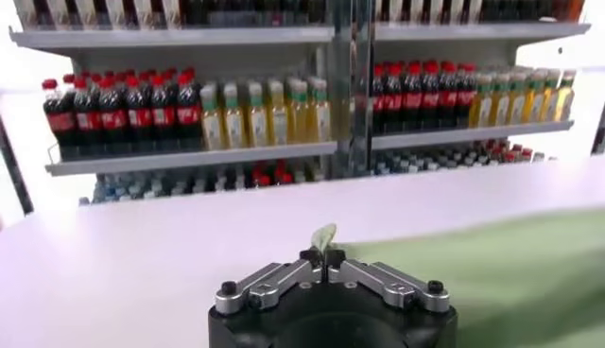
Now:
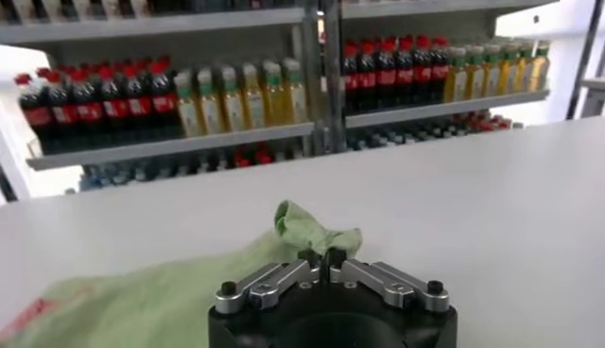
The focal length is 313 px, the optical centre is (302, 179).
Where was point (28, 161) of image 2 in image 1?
[47, 166]
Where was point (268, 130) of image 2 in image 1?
[291, 147]
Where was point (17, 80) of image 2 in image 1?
[44, 85]
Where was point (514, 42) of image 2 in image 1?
[539, 71]
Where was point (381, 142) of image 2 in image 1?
[402, 165]
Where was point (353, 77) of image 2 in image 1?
[379, 98]
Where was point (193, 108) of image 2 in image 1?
[217, 121]
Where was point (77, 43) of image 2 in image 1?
[103, 52]
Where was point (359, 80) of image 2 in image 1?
[385, 102]
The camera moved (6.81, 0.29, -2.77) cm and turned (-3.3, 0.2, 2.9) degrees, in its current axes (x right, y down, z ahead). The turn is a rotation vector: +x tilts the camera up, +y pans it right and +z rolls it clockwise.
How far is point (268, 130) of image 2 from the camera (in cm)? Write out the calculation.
Same point in image 1: (291, 147)
Lens distortion: small
Without the rotation = (291, 147) rotated by (3.3, -0.2, -2.9) degrees = (288, 129)
Shift in x = 288 − 268 = 20 px
Pixels from centre = 288 − 302 = -14 px
Depth = (focal length × move right − pixels from centre × move ahead) / shift = (313 × 6.81 − (-14) × (-2.77)) / 20 = (2131.53 − 38.78) / 20 = 2092.75 / 20 = 104.6 cm
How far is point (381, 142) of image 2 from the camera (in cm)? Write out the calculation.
Same point in image 1: (402, 165)
Lens distortion: small
Without the rotation = (402, 165) rotated by (3.3, -0.2, -2.9) degrees = (400, 142)
Shift in x = 400 − 381 = 19 px
Pixels from centre = 400 − 302 = 98 px
Depth = (focal length × move right − pixels from centre × move ahead) / shift = (313 × 6.81 − 98 × (-2.77)) / 19 = (2131.53 − (-271.46)) / 19 = 2402.99 / 19 = 126.5 cm
